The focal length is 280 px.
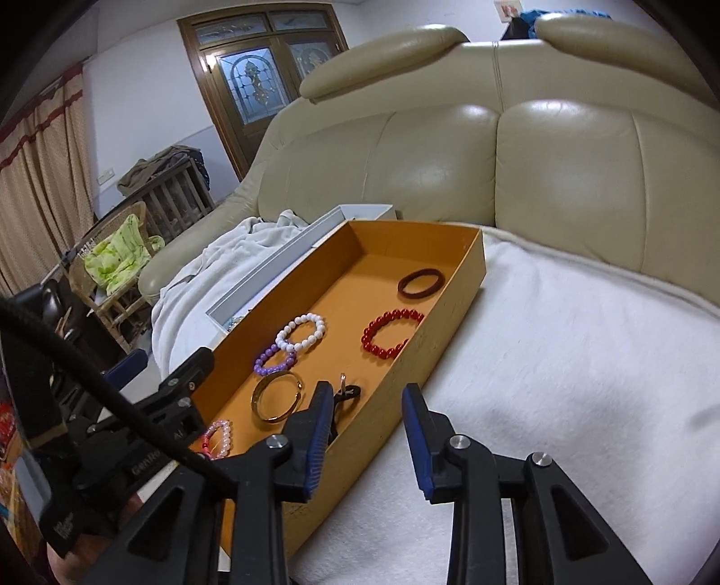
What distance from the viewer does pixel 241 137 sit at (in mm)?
2241

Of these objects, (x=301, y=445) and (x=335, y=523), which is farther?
(x=335, y=523)

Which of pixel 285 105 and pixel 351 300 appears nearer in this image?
pixel 351 300

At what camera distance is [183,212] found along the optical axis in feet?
5.211

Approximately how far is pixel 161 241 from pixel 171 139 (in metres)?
1.465

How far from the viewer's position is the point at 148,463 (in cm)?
8.7

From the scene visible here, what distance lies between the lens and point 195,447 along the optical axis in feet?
0.841

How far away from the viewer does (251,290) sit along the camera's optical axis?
0.437 m

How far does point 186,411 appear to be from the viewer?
0.109 metres

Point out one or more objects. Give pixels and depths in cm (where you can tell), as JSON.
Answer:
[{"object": "orange tray", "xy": [455, 311], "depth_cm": 24.6}, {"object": "white blanket", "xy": [563, 360], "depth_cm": 19.7}, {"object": "black strap", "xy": [347, 396], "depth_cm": 23.6}, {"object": "gold bangle", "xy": [278, 402]}]

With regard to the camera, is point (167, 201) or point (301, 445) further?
point (167, 201)

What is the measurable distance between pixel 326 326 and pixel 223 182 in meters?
2.752

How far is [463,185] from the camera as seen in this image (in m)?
0.404

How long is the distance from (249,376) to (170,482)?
28.1cm

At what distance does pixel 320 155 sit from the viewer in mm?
594

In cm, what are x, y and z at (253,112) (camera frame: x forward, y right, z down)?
(221.6, -121.9, -223.5)

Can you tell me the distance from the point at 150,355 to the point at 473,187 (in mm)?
1740

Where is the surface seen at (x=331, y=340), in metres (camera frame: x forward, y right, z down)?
(0.307, -0.037, 0.026)
